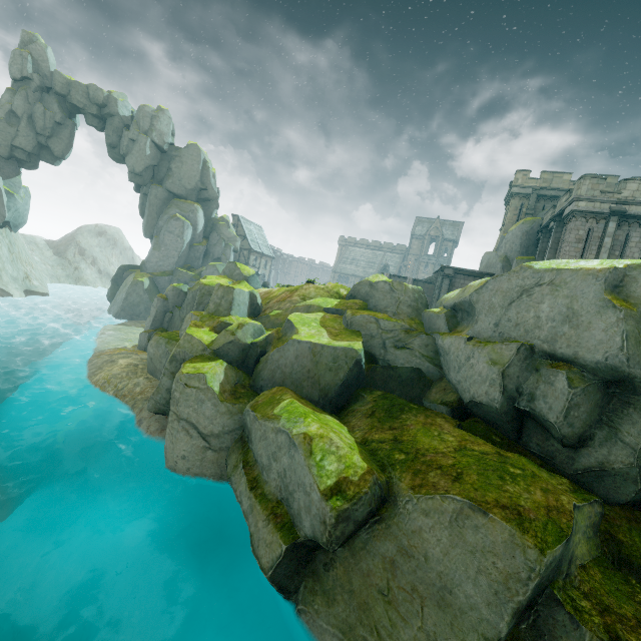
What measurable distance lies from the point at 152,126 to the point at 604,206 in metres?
48.8

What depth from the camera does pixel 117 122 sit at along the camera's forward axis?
4094 cm

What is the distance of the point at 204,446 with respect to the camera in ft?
42.4

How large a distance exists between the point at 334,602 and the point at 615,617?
5.83 meters

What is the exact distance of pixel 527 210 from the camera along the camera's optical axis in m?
31.0

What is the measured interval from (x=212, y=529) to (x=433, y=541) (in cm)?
876

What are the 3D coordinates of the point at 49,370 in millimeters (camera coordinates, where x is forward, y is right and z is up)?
(23031, -19469, -3563)

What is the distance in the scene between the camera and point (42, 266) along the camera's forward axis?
5662 cm

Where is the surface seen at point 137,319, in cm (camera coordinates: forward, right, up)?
(3969, -2263, 6)

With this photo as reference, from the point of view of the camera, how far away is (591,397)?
883 cm

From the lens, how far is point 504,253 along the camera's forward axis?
28.7m

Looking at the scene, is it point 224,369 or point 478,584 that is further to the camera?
point 224,369

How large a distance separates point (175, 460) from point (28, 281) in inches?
1808

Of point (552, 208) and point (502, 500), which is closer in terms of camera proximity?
point (502, 500)

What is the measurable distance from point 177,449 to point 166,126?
46186 mm

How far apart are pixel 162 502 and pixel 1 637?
510 cm

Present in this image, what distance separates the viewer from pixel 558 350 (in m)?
9.47

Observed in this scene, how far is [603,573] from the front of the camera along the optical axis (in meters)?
7.24

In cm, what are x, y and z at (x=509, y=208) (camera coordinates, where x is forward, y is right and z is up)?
(3206, 1889, 1117)

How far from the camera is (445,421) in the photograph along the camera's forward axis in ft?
35.9

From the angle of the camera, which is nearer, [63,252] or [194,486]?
[194,486]

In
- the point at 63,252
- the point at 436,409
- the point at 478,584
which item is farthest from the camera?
the point at 63,252

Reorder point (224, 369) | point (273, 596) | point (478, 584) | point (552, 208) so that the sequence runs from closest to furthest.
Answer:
1. point (478, 584)
2. point (273, 596)
3. point (224, 369)
4. point (552, 208)
